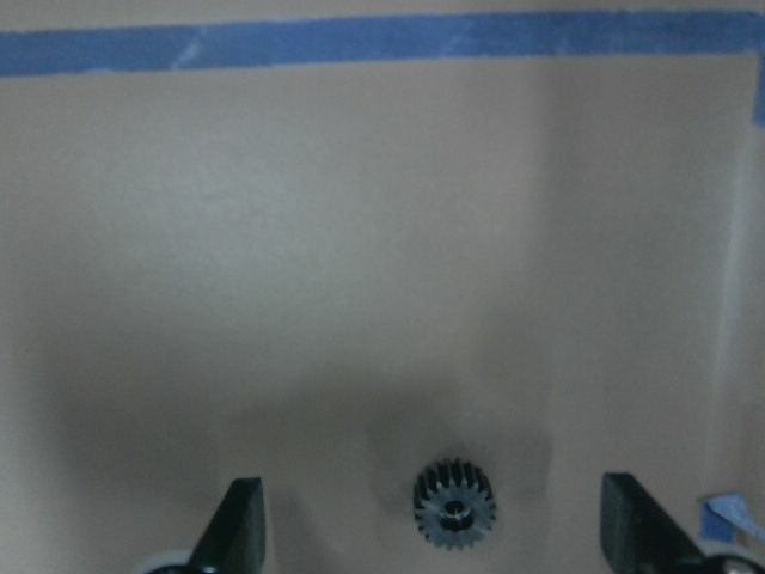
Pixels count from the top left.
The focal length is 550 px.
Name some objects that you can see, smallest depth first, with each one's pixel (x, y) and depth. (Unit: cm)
- blue tape: [587, 32]; 13.2 cm
- black gear: [453, 501]; 14.8 cm
- blue tape: [722, 516]; 15.9 cm

